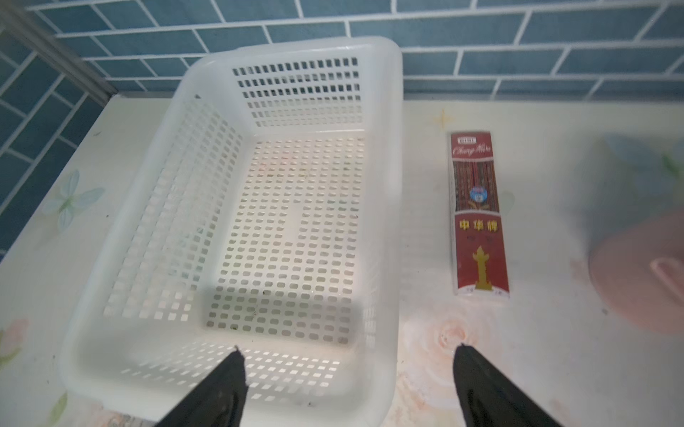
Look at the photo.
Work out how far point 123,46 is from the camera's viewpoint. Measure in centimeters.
It's roughly 44.8 centimeters from the lens.
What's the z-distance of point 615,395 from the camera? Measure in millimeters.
Approximately 209 millimeters.
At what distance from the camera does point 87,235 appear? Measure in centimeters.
Point 87,235 sits about 37.4 centimeters away.
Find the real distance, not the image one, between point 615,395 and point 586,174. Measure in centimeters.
Best guess: 21.5 centimeters.
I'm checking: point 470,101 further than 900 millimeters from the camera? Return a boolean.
false
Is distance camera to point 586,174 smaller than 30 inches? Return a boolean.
true
